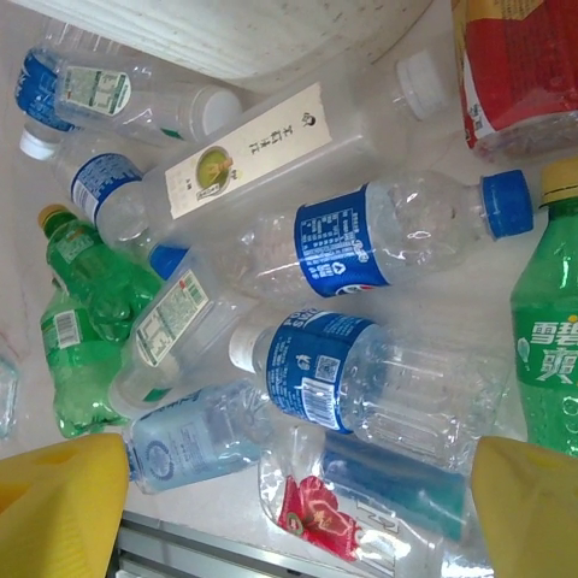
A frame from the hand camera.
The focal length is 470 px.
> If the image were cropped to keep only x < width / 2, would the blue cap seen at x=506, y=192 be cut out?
yes
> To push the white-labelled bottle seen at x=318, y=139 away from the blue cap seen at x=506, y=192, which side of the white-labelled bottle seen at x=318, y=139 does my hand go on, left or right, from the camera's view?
right
